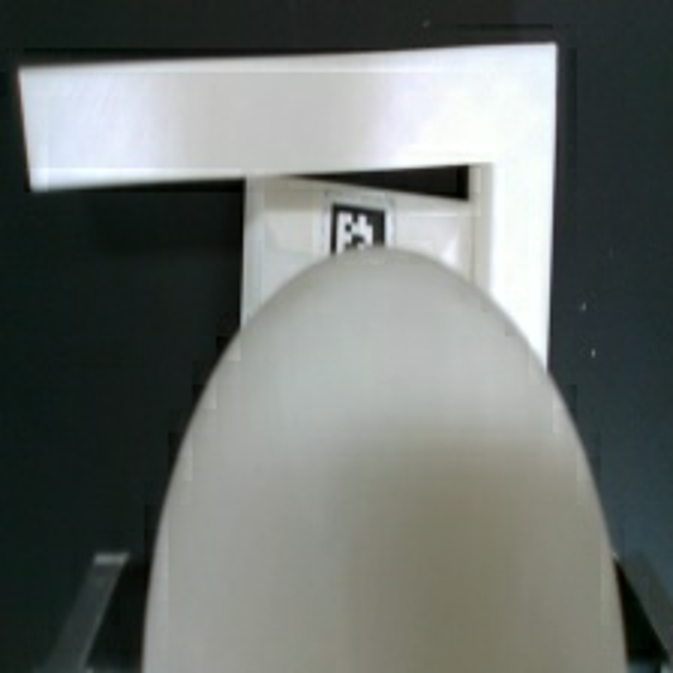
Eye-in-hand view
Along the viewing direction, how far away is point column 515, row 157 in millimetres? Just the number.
156
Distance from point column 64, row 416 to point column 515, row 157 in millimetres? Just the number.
184
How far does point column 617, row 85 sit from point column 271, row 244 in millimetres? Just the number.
136
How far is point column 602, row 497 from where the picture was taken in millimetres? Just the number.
203
